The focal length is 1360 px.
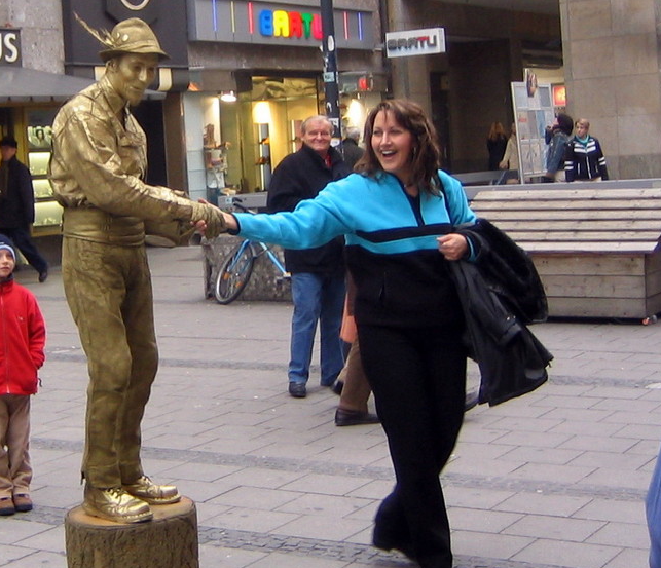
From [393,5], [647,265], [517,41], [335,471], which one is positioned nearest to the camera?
[335,471]

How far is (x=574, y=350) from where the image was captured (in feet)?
34.2

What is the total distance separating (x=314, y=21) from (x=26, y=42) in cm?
670

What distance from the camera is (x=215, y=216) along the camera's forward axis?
460cm

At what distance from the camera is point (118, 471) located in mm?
4942

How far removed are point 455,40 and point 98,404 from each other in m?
26.4

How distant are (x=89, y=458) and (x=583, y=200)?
25.8 ft

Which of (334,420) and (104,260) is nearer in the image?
(104,260)

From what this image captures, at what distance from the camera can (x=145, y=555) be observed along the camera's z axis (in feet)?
15.8

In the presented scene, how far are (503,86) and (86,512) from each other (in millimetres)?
27608

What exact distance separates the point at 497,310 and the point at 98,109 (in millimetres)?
1601

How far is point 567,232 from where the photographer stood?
38.5ft

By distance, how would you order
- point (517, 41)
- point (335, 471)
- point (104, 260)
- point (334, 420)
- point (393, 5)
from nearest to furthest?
point (104, 260)
point (335, 471)
point (334, 420)
point (393, 5)
point (517, 41)

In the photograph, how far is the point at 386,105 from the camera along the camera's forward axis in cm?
517

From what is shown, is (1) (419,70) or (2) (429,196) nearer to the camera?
(2) (429,196)

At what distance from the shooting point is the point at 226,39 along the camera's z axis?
2230 cm

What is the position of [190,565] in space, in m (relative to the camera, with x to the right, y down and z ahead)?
(-0.51, 1.02, 4.93)

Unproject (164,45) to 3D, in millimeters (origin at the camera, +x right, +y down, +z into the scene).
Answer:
(-2564, -3696, 21153)

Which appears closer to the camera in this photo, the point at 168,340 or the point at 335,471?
the point at 335,471

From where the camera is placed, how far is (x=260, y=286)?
1406 cm

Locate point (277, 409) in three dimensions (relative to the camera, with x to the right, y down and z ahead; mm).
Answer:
(-344, 808, 8767)

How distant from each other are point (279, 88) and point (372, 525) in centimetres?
1903

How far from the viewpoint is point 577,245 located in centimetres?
1155
